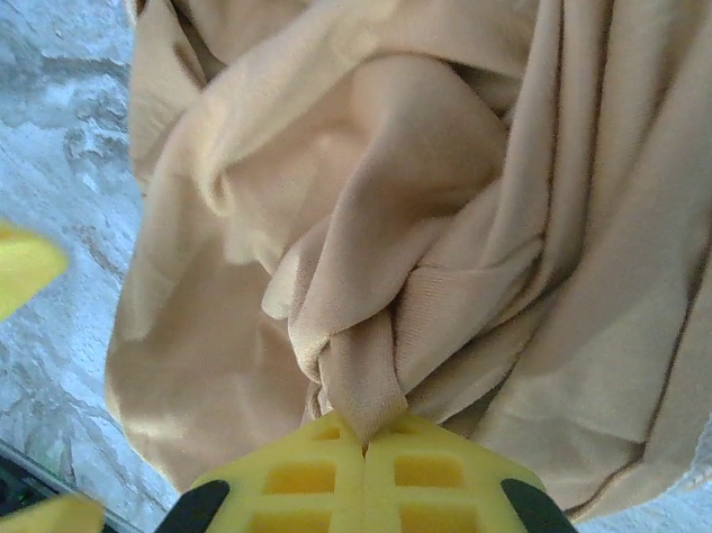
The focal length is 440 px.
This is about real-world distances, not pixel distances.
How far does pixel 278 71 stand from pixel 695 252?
0.117 meters

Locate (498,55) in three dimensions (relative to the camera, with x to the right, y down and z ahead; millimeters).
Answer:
(37, -54, 112)

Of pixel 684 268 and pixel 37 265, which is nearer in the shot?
pixel 684 268

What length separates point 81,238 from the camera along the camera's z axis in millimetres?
311

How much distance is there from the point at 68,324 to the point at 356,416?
0.337 m

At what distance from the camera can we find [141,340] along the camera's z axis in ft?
0.570

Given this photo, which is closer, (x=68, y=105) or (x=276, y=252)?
(x=276, y=252)

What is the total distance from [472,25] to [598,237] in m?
0.062

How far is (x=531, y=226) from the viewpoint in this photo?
97 mm

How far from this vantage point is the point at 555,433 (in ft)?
0.340

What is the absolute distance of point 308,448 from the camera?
0.243ft

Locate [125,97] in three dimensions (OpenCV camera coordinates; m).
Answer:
(-0.142, -0.104, 0.268)

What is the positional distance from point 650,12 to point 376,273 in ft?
0.253

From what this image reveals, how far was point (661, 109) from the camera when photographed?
91 millimetres

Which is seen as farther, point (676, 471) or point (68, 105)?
point (68, 105)

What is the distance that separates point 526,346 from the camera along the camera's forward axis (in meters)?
0.102

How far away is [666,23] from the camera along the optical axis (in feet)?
0.286
